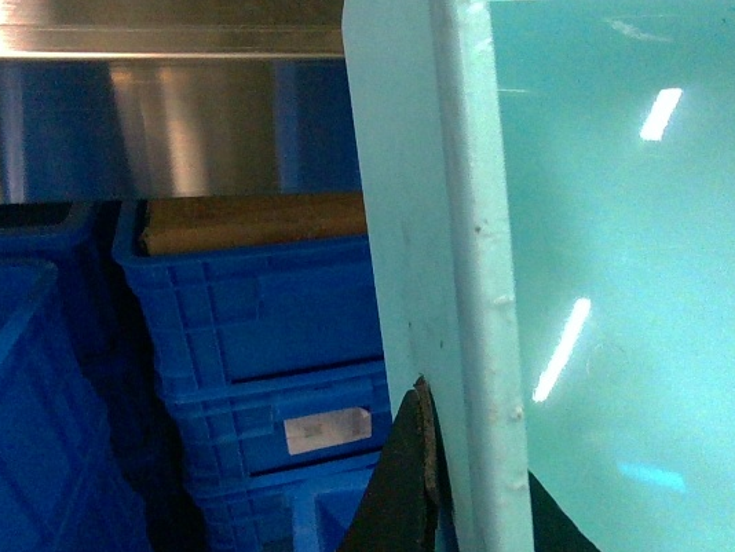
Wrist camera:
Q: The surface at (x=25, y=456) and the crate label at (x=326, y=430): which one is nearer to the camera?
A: the surface at (x=25, y=456)
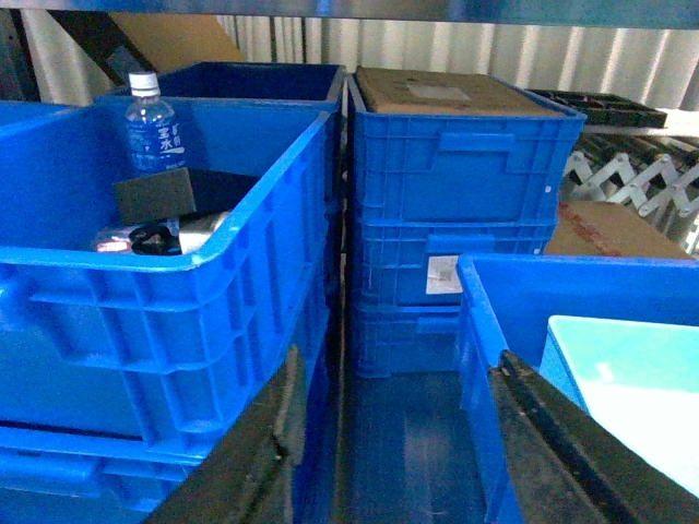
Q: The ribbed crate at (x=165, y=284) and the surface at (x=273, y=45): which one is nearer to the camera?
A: the ribbed crate at (x=165, y=284)
